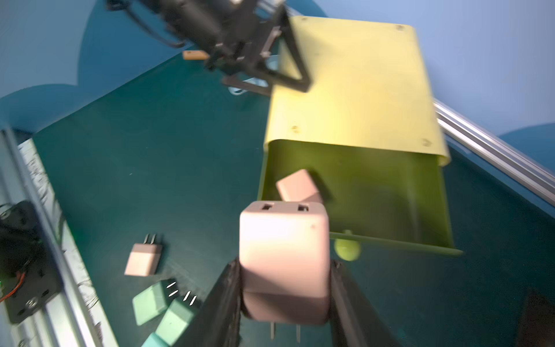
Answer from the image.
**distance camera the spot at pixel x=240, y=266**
I'd estimate 0.086 meters.

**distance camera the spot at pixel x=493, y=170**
I'd estimate 0.423 meters.

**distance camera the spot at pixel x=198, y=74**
I'd estimate 0.564 meters.

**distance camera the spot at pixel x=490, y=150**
I'd estimate 0.381 meters.

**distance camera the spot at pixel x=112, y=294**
I'd estimate 0.334 meters.

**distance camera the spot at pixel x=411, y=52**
I'd estimate 0.262 meters.

